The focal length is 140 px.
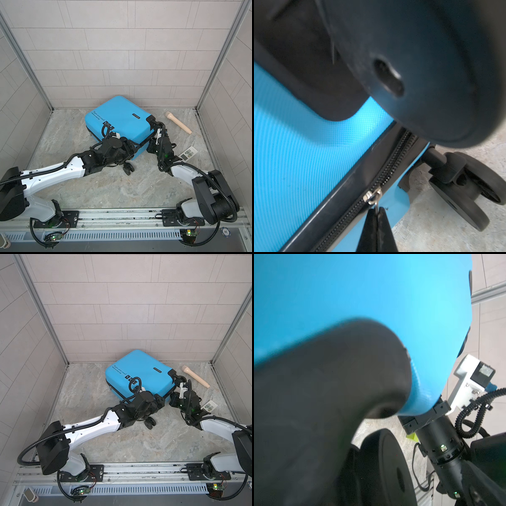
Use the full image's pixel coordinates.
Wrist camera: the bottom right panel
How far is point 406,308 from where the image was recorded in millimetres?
60

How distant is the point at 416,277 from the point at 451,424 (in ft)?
0.662

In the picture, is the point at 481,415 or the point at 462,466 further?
the point at 481,415

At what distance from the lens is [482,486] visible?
5.7 centimetres

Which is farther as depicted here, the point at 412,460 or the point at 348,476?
the point at 412,460

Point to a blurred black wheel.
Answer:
(384, 470)

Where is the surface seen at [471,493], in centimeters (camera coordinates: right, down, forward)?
(4.5, 5.3, 6.2)

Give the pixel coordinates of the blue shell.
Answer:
(356,293)

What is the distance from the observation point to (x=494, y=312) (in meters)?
0.539

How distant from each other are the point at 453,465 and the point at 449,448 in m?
0.022

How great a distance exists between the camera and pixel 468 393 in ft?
0.684

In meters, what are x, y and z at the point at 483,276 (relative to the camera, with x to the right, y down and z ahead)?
(0.390, -0.363, 0.505)

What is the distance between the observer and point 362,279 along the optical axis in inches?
1.93

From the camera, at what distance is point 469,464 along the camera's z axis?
2.75 inches

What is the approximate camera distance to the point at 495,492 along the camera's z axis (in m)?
0.053

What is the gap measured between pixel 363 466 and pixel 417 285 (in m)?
0.078

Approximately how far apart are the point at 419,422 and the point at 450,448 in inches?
2.39

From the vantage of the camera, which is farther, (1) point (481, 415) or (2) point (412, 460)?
(2) point (412, 460)

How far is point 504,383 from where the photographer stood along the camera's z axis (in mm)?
478
